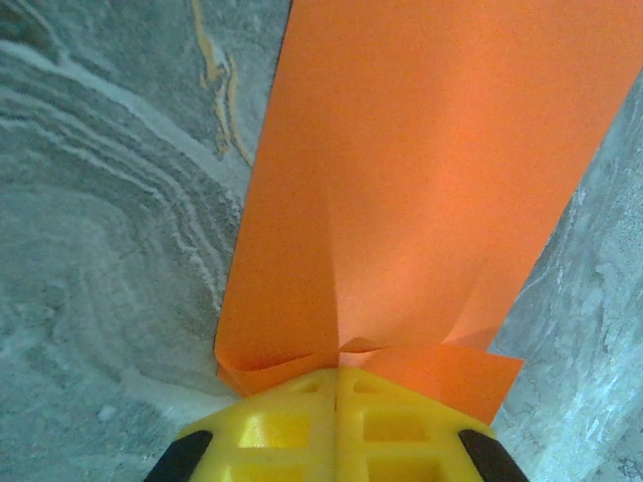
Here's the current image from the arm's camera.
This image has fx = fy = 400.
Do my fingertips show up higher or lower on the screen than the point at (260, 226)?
lower
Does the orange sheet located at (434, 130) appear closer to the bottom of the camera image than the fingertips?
no
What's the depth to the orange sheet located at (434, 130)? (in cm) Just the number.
7.9
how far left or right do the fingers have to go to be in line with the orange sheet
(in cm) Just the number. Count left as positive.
-2.0
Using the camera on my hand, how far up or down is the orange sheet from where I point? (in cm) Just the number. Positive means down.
-5.8
